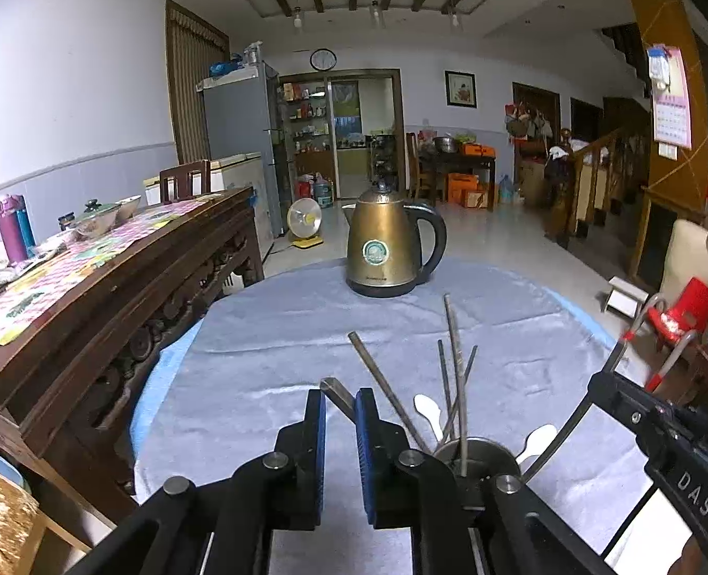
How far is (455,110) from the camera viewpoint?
13.268ft

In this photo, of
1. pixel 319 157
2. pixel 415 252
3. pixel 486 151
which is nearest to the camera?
pixel 415 252

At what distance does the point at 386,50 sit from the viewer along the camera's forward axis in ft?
11.937

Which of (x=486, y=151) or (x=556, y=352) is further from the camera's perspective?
(x=486, y=151)

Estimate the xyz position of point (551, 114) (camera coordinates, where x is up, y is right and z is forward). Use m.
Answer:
(2.908, 3.261, 3.902)

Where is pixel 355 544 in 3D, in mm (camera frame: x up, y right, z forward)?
(-243, 6, 231)

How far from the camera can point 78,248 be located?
1.808ft

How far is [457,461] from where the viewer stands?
222mm

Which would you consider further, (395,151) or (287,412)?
(395,151)

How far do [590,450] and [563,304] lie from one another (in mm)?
399

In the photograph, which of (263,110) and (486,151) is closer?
(263,110)

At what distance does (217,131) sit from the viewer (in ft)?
8.500

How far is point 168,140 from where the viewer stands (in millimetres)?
2001

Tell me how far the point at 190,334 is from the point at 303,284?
285 mm

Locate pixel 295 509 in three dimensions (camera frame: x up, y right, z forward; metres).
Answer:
(-0.049, -0.012, 0.057)

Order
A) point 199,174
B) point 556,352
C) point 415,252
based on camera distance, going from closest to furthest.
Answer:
point 556,352
point 415,252
point 199,174

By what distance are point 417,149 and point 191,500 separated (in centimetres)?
465.5

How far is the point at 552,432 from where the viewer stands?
1.066 ft

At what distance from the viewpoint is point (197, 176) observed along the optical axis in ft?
4.385

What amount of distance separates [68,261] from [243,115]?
2.639 m

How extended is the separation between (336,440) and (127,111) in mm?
2254

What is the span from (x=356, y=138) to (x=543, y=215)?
2.969 m

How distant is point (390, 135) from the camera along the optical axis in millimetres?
4504
